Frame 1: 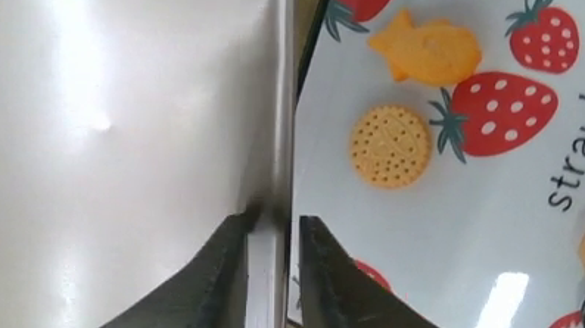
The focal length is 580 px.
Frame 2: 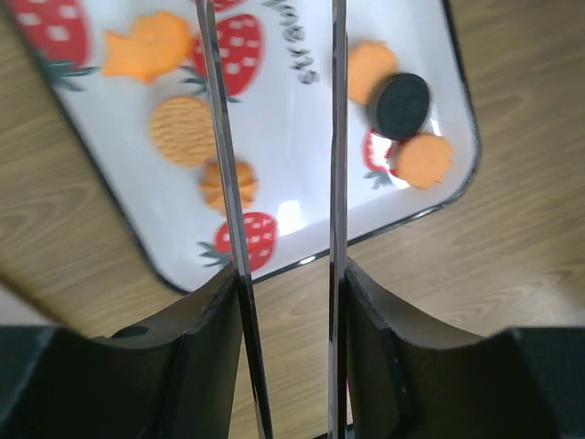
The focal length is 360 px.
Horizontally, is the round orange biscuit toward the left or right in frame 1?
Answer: right
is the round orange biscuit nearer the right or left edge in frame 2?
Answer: right
